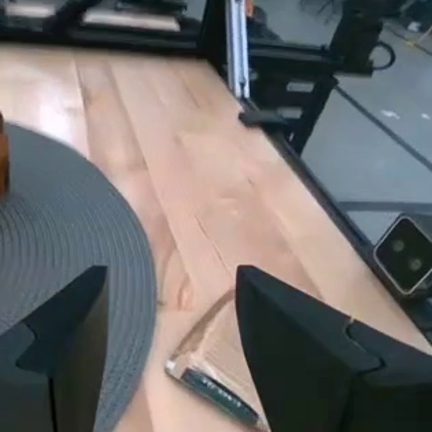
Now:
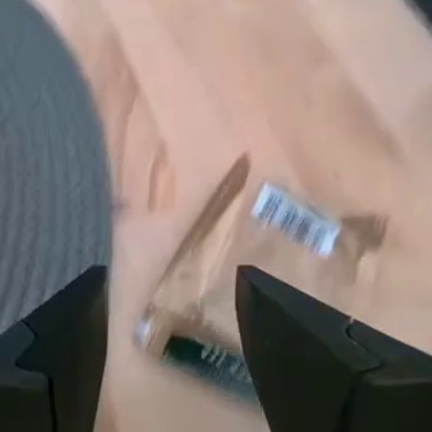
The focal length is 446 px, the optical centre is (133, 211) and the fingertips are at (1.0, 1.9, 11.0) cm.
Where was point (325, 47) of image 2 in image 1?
[287, 244]
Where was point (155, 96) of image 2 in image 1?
[184, 252]
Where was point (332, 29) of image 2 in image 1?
[292, 235]
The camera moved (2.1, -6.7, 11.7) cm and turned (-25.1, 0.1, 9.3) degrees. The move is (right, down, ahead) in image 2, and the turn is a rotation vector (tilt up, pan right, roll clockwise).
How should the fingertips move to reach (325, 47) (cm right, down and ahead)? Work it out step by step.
Match in image 1: (287, 244)
Lens distortion: small
With the camera's turn undone = (287, 244) rotated by (25.1, -0.1, -9.3) degrees = (285, 13)
Disparity in x = 285 - 325 = -40 px
Pixels from centre = 285 - 133 = 152 px
Depth = (focal length · move right - pixels from centre · move ahead) / disparity = (446 · 2.1 - 152 · 11.7) / (-40) = (936.6 - 1778.4) / (-40) = -841.8 / (-40) = 21.0 cm
Right of the camera = (x - centre x) · depth / focal length = (325 - 133) · 21.0 / 446 = 9.0 cm
Down from the camera = (y - centre y) · depth / focal length = (47 - 211) · 21.0 / 446 = -7.7 cm
From the fingertips = (right, down, depth) - fingertips = (9.0, -7.7, 21.0) - (1.0, 1.9, 11.0) = (8.0, -9.6, 10.0) cm
Is that point where the fingertips would close? no
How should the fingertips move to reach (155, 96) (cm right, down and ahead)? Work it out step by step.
Match in image 1: (184, 252)
Lens distortion: small
With the camera's turn undone = (184, 252) rotated by (25.1, -0.1, -9.3) degrees = (176, 41)
Disparity in y = 41 - 96 = -55 px
Pixels from centre = 41 - 211 = -170 px
Depth = (focal length · move down - pixels from centre · move ahead) / disparity = (446 · (-6.7) - (-170) · 11.7) / (-55) = (-2988.2 - (-1989)) / (-55) = -999.2 / (-55) = 18.2 cm
Right of the camera = (x - centre x) · depth / focal length = (155 - 133) · 18.2 / 446 = 0.9 cm
Down from the camera = (y - centre y) · depth / focal length = (96 - 211) · 18.2 / 446 = -4.7 cm
From the fingertips = (right, down, depth) - fingertips = (0.9, -4.7, 18.2) - (1.0, 1.9, 11.0) = (-0.1, -6.6, 7.2) cm
Is that point where the fingertips would close? no
